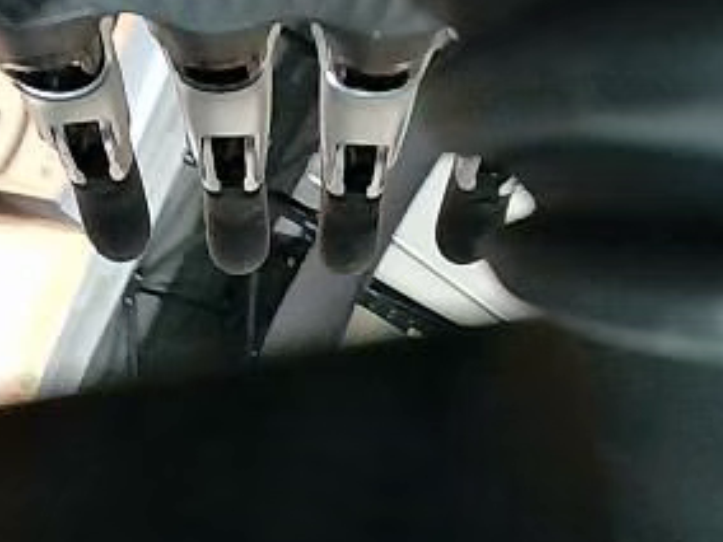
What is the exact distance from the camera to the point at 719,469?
0.065 m

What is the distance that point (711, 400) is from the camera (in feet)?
0.210

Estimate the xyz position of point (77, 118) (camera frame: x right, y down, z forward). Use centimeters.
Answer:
(-5.3, -2.8, 14.3)

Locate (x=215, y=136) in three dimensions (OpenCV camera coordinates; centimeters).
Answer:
(-2.6, -2.3, 13.8)

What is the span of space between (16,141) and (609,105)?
0.530 metres

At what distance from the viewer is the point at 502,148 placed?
0.070 m

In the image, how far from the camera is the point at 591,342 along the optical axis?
7.0 centimetres

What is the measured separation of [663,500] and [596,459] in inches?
3.10

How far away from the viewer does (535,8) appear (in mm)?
66

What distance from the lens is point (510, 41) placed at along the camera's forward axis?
0.221 feet

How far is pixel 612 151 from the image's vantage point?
63 millimetres

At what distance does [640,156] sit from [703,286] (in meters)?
0.011

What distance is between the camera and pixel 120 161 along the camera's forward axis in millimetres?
154

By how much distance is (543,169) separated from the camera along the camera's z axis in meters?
0.069

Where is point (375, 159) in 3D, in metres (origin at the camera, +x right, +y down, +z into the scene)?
(0.002, -0.019, 0.141)
